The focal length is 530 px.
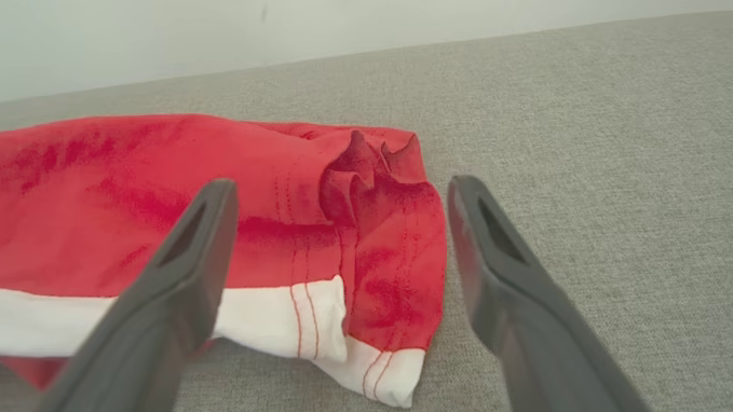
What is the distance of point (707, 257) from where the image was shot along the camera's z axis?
0.704ft

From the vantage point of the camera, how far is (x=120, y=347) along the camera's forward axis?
70mm

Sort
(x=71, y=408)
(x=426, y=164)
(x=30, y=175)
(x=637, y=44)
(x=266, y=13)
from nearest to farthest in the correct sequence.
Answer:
(x=71, y=408), (x=30, y=175), (x=426, y=164), (x=637, y=44), (x=266, y=13)

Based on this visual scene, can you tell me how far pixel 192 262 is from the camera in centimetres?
8.6

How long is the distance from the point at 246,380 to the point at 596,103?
25.3 centimetres

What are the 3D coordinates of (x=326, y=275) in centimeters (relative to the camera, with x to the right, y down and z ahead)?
(-1.4, 2.5, 18.9)

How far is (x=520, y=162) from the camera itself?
0.27m

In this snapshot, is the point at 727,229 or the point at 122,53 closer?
the point at 727,229

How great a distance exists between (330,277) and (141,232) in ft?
0.28

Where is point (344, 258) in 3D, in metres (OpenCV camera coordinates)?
(-0.008, 0.019, 0.200)

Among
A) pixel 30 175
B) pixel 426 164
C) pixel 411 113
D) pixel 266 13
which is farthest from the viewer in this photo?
pixel 266 13

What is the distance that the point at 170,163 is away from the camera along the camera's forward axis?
0.736 ft

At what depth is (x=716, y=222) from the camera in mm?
228

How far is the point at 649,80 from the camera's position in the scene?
332 mm

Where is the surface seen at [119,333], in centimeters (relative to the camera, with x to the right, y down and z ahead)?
(-3.4, 1.8, 7.3)

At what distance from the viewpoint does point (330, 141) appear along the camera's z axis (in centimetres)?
21.5

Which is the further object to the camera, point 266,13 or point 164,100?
point 266,13

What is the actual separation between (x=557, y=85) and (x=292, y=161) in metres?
0.21

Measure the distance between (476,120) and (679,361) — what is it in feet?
0.57

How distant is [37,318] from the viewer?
0.18m

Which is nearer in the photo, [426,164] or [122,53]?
[426,164]

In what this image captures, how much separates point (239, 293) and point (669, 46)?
1.172ft
